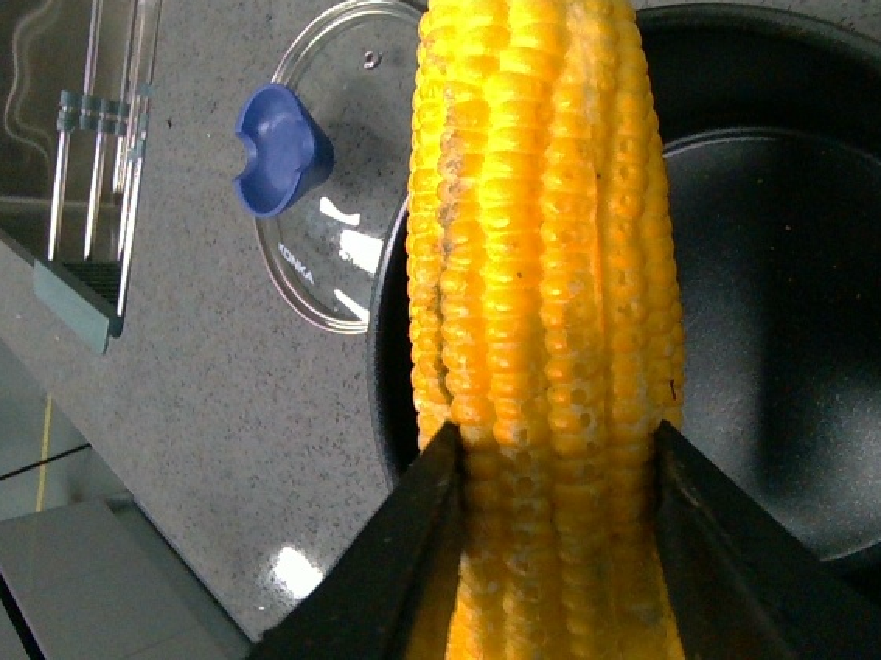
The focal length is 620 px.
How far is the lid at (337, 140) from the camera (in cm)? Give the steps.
Physical span ≈ 17.8 cm
Edges: (318, 325), (353, 0)
Span in the image = √((353 - 318)² + (325 - 0)²) = 327 px
Distance from the camera = focal length × physical span / span in the image = 620 × 17.8 / 327 = 33.7 cm
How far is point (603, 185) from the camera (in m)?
0.094
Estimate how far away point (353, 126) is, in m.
0.331
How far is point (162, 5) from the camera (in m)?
0.490
